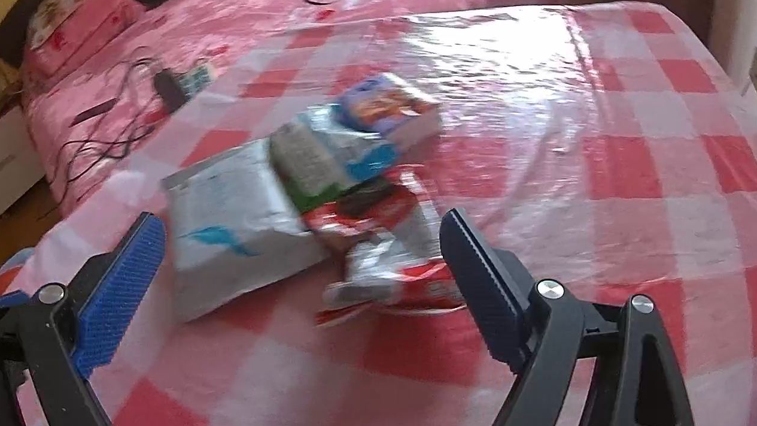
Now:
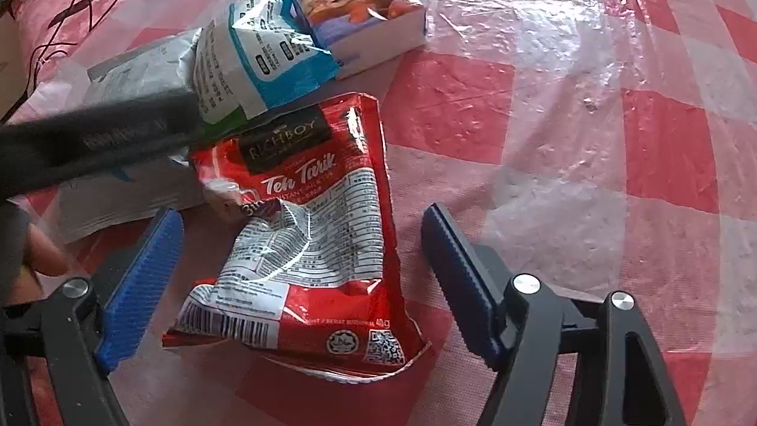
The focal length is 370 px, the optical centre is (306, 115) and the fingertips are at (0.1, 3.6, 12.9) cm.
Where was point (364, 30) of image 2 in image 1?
[403, 124]
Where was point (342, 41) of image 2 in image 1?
[391, 133]
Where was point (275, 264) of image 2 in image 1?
[382, 260]
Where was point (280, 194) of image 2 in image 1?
[372, 228]
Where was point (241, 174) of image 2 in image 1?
[345, 220]
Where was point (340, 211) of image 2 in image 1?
[414, 228]
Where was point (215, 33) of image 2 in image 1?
[299, 136]
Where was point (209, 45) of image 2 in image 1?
[295, 144]
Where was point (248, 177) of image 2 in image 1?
[349, 221]
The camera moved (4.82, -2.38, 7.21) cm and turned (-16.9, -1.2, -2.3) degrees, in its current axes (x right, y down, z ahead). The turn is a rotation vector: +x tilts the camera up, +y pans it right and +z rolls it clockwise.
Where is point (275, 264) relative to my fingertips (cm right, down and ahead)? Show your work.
Same point in image 1: (382, 260)
Lens distortion: small
Corrected for the turn = (382, 260) rotated by (16.9, 1.2, 2.3) degrees = (381, 147)
Shift in y = 147 − 264 = -117 px
Pixels from centre = 147 − 115 = 32 px
Depth = (focal length × move down − pixels from centre × move ahead) ÷ shift = (370 × (-2.38) − 32 × 7.21) ÷ (-117) = (-880.6 − 230.72) ÷ (-117) = -1111.32 ÷ (-117) = 9.5 cm
Right of the camera ≈ -0.9 cm
Down from the camera ≈ 4.1 cm
Offset = (right, down, depth) − fingertips = (-0.9, 4.1, 9.5) − (0.1, 3.6, 12.9) = (-1.0, 0.5, -3.4) cm
Between the fingers? maybe
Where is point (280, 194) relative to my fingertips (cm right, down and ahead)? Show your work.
Same point in image 1: (372, 228)
Lens distortion: small
Corrected for the turn = (372, 228) rotated by (16.9, 1.2, 2.3) degrees = (375, 118)
Shift in x = 375 − 280 = 95 px
Pixels from centre = 375 − 306 = 69 px
Depth = (focal length × move right − pixels from centre × move ahead) ÷ shift = (370 × 4.82 − 69 × 7.21) ÷ 95 = (1783.4 − 497.49) ÷ 95 = 1285.91 ÷ 95 = 13.5 cm
Right of the camera = (x − centre x) × depth ÷ focal length = (280 − 306) × 13.5 ÷ 370 = -0.9 cm
Down from the camera = (y − centre y) × depth ÷ focal length = (194 − 115) × 13.5 ÷ 370 = 2.9 cm
Offset = (right, down, depth) − fingertips = (-0.9, 2.9, 13.5) − (0.1, 3.6, 12.9) = (-1.0, -0.7, 0.6) cm
Between the fingers? maybe
